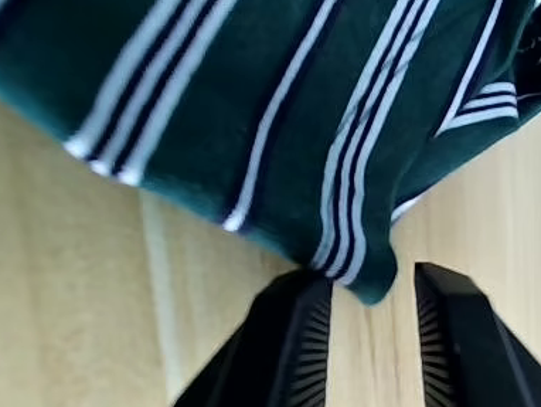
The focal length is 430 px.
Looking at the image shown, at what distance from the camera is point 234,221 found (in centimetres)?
9.2

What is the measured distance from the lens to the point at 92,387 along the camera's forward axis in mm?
82

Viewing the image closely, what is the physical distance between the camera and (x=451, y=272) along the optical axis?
0.272 feet

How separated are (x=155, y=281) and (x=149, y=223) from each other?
0.038ft

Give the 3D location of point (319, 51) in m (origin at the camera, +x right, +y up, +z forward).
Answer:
(0.011, 0.032, 0.094)

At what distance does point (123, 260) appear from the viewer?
8.7 cm

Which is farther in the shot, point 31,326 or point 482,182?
point 482,182

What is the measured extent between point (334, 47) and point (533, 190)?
123 millimetres

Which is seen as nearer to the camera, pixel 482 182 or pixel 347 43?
pixel 347 43

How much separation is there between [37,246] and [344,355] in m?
0.074

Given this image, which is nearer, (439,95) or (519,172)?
(439,95)

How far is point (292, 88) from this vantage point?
0.295 feet

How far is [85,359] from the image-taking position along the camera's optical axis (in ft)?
0.267

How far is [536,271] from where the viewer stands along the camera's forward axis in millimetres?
172

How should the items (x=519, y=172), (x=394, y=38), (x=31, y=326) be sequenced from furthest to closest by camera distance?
(x=519, y=172), (x=394, y=38), (x=31, y=326)

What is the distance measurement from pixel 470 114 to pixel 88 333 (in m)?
0.115

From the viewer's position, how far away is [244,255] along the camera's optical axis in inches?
3.74

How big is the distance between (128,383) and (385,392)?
73 millimetres

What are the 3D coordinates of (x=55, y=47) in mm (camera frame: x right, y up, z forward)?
(-38, 27, 86)

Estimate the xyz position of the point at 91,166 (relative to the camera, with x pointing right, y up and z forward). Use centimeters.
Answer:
(-3.3, 0.7, 8.7)

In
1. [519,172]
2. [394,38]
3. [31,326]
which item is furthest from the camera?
[519,172]

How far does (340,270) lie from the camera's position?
0.310ft

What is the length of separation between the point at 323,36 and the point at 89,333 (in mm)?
75
